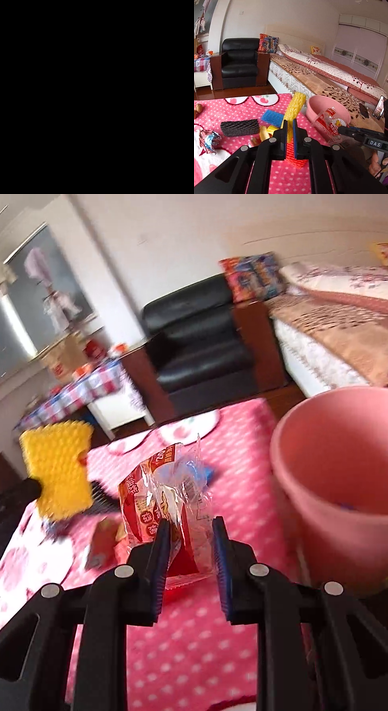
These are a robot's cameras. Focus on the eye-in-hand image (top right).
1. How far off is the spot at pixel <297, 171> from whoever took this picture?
17.3 centimeters
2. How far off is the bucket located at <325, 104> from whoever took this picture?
49.4 centimeters
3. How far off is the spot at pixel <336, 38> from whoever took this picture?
243.1 centimeters
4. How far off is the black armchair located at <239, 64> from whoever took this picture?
117.0 centimeters
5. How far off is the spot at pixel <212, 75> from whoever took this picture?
92.9 centimeters
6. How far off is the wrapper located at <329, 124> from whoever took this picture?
17.9 centimeters
